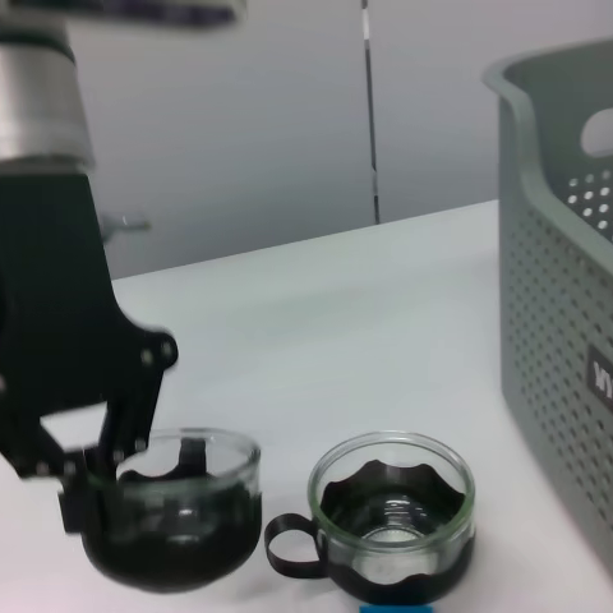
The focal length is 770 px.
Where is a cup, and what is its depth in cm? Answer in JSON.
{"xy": [390, 494], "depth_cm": 39.0}
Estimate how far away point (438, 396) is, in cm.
47.6
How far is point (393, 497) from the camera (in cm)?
39.0
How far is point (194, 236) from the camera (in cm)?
79.6
